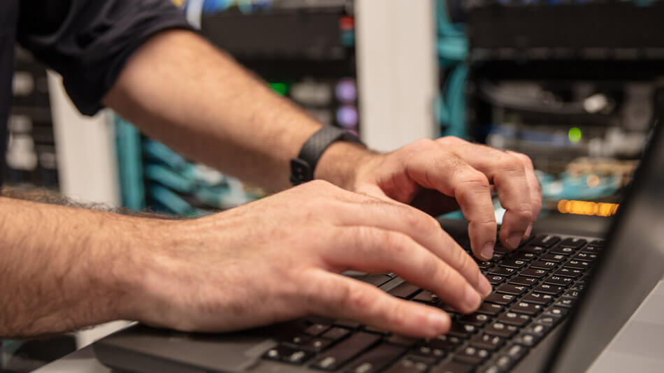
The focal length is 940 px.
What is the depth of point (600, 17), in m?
0.800
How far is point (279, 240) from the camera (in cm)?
43.7
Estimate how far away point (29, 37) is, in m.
0.738
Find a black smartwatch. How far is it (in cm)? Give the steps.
Pixel: (316, 152)
Edges: (291, 177), (340, 128)
Size in pixels = sqrt((340 - 291)^2 + (177 - 128)^2) = 69 px
Actual size: about 4.8 cm
Distance = focal length * actual size / size in pixels = 940 * 4.8 / 69 = 65.4 cm
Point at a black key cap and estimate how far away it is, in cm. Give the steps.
Pixel: (288, 355)
Edges: (263, 353), (312, 356)
Size in pixels = sqrt((312 - 263)^2 + (356 - 353)^2) = 49 px
Actual size: about 2.1 cm
Distance = focal length * actual size / size in pixels = 940 * 2.1 / 49 = 40.3 cm
